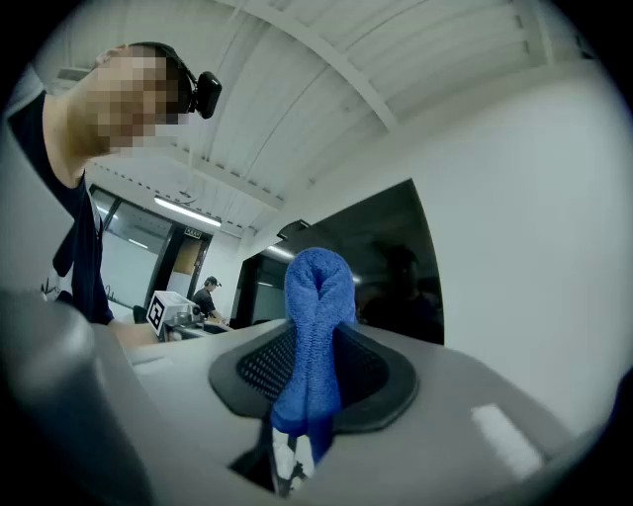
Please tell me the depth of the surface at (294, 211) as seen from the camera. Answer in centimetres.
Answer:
In this image, the depth of the surface at (294, 211) is roughly 188.3cm.
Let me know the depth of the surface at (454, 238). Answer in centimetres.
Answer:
The z-distance from the camera to the surface at (454, 238) is 54.3cm.
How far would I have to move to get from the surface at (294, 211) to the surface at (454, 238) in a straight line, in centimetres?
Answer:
From the surface at (294, 211) to the surface at (454, 238) it is 168.8cm.
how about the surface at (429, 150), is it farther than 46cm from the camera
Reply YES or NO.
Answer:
YES
